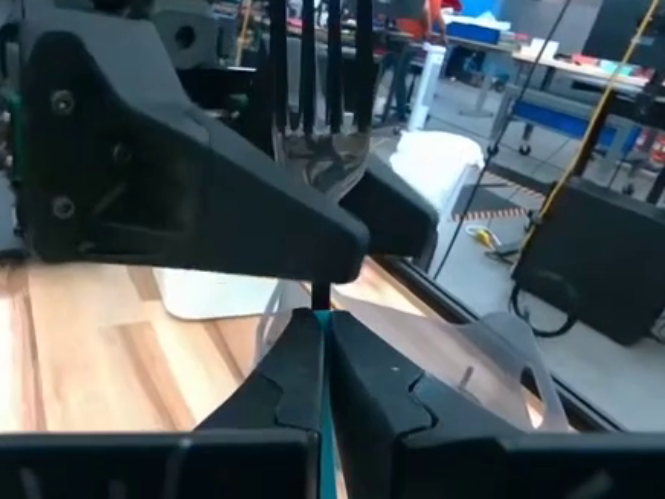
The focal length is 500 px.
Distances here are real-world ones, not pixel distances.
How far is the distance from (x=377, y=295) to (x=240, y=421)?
0.499 meters

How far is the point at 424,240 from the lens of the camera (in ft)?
0.402

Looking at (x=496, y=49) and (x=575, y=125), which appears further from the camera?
(x=496, y=49)

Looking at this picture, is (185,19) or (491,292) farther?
(491,292)

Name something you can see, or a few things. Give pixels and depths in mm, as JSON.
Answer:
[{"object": "fork", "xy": [327, 147], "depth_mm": 113}]

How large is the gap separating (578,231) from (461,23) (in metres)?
3.505

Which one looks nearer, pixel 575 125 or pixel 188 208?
pixel 188 208

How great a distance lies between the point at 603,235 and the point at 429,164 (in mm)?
762

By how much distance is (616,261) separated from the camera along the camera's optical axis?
7.015ft

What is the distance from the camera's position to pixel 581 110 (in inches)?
140.23

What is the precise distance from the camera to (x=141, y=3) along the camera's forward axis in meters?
0.134

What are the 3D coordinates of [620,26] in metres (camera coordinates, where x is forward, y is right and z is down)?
(2.630, 1.446, -1.130)

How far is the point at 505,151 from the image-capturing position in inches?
175.66

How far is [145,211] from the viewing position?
0.110m

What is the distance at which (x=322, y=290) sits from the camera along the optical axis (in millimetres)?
107

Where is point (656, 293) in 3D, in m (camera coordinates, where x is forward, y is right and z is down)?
(2.101, 1.284, 0.176)

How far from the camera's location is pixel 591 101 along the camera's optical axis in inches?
137.96

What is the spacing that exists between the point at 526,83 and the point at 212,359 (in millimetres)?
4193
